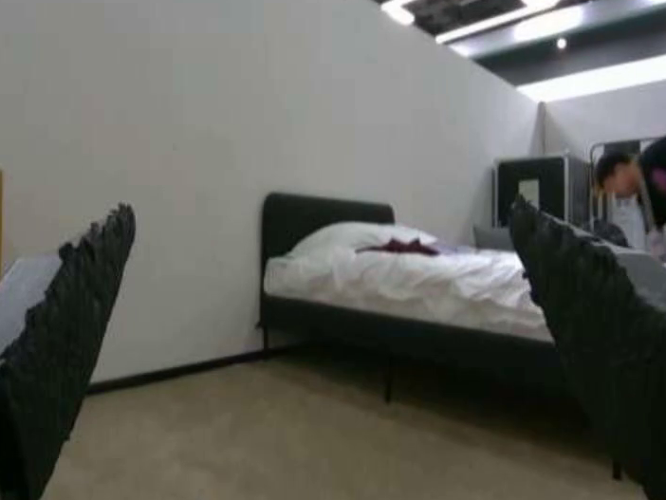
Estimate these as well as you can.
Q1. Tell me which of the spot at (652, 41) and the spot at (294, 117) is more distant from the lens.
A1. the spot at (652, 41)

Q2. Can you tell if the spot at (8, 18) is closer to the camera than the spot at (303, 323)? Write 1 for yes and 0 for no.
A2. 1

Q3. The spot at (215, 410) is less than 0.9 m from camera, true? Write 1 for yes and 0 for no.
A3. 0

